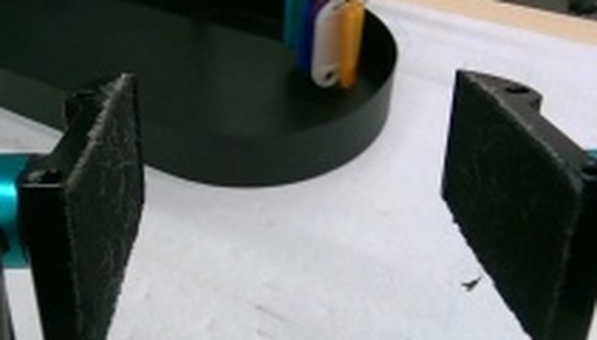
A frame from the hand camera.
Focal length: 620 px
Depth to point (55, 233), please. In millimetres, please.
75 mm
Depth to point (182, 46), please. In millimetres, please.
369 mm
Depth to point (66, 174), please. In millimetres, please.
76 mm
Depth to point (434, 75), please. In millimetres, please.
356 mm
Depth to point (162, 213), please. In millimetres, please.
265 mm
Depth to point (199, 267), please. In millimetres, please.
244 mm
